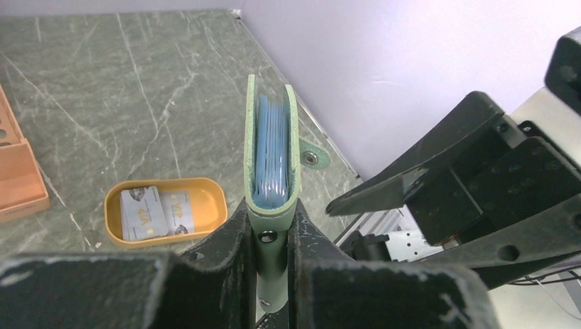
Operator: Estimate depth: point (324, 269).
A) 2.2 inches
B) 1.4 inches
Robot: B)
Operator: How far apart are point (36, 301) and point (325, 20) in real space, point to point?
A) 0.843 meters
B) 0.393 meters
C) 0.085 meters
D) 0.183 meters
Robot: A)
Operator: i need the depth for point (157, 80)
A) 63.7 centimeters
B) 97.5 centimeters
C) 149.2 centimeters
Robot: A)
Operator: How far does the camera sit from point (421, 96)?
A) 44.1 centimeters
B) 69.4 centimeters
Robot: B)
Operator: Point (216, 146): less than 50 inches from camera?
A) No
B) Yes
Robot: B)
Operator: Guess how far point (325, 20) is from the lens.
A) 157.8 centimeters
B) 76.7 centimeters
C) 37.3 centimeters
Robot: B)
